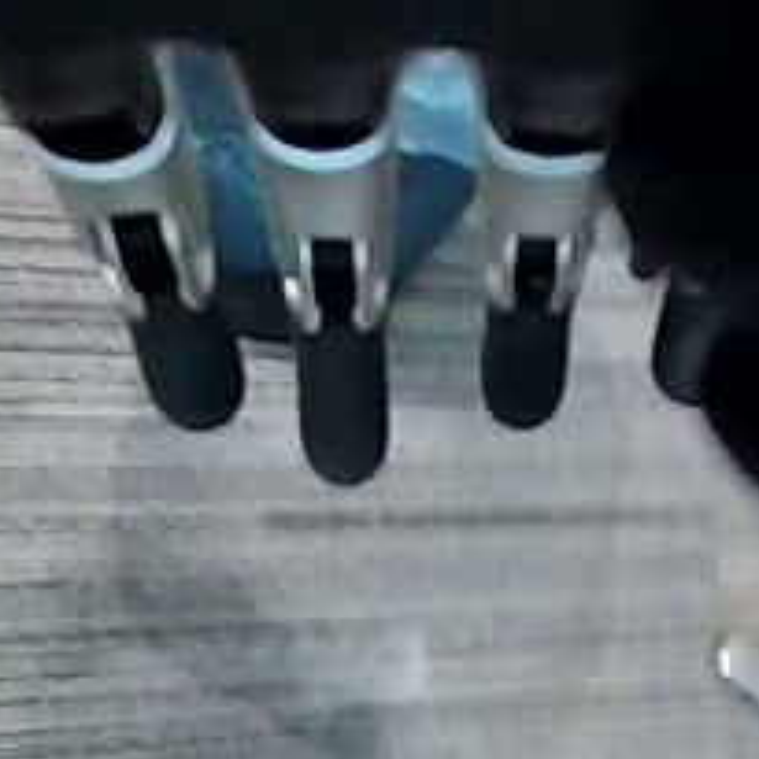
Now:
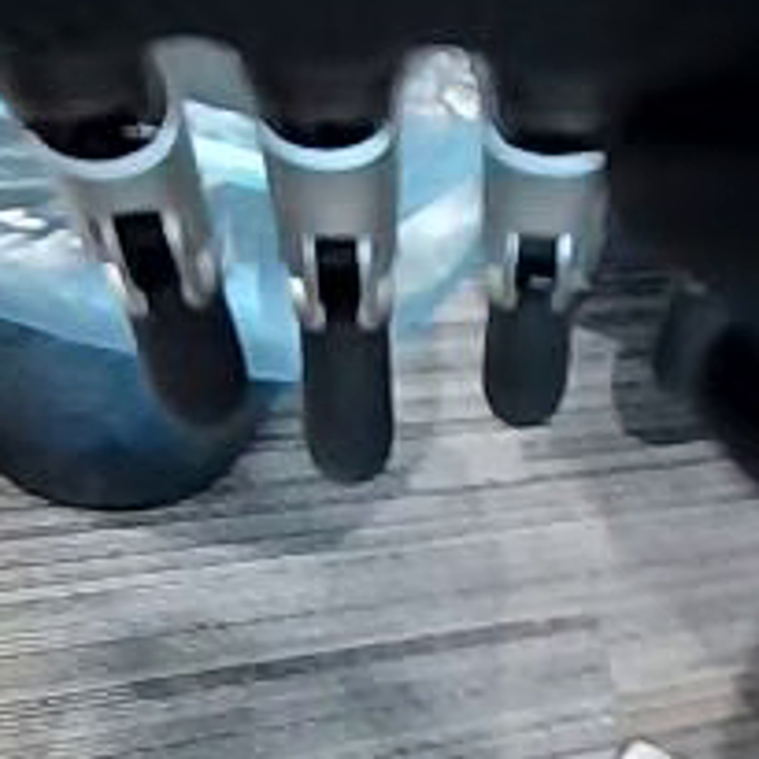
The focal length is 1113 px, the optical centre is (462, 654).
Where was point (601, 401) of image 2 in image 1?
hidden
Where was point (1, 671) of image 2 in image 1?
[141, 474]
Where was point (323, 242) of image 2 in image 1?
on the gripper
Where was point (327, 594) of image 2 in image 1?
[456, 450]
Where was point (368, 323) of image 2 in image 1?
on the gripper
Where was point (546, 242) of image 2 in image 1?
on the gripper
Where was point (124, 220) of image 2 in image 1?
on the gripper
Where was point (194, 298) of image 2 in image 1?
on the gripper
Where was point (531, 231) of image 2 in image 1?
on the gripper
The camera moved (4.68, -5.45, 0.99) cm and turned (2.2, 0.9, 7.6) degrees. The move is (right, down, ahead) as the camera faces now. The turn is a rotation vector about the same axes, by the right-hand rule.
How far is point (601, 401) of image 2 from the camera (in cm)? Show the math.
In image 1: hidden, so can't triangulate
Estimated depth ≈ 69.1 cm
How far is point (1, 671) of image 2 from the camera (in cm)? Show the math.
In image 1: (141, 474)
Lens distortion: small
Without the rotation = (141, 474) rotated by (-2.2, -0.9, -7.6) degrees = (105, 562)
Parallax in y = 562 - 671 = -109 px
Pixels from centre = 562 - 654 = -92 px
Depth = (focal length * move down - pixels from centre * move ahead) / parallax = (1113 * (-5.45) - (-92) * 0.99) / (-109) = (-6065.85 - (-91.08)) / (-109) = -5974.77 / (-109) = 54.8 cm
